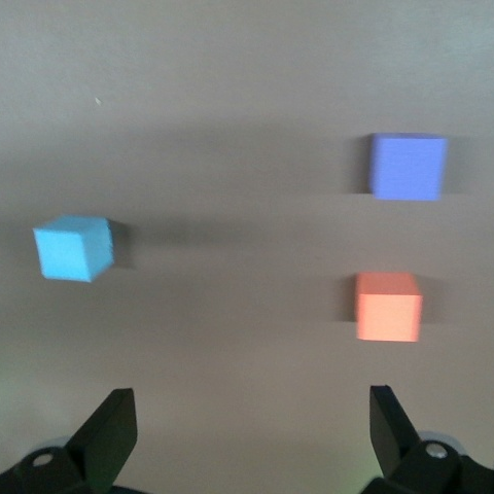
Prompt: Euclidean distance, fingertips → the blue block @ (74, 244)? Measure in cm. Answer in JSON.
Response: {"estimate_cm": 37}

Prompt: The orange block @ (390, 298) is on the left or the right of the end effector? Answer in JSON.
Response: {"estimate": "right"}

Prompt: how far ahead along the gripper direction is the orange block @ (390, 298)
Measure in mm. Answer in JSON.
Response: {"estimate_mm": 268}

